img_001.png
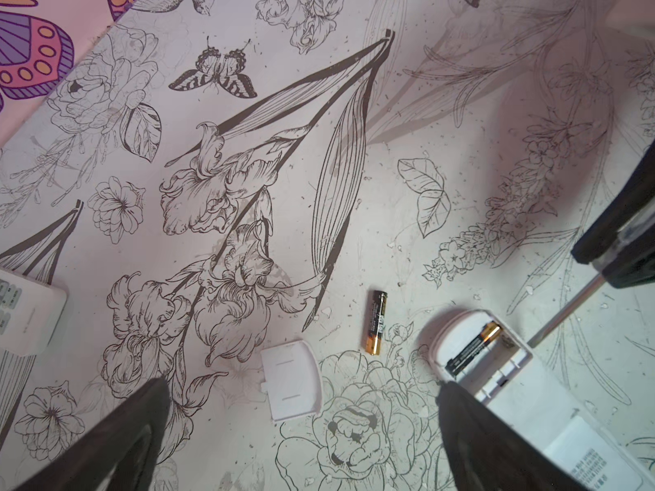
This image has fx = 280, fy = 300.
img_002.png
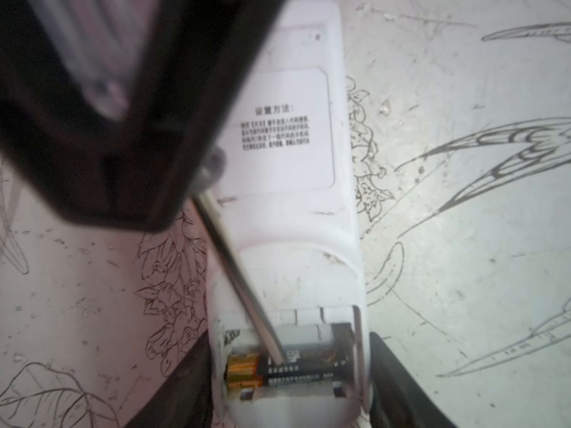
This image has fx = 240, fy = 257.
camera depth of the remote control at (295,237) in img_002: 7.6 cm
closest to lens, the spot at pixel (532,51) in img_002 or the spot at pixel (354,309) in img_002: the spot at pixel (354,309) in img_002
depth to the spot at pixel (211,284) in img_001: 22.8 cm
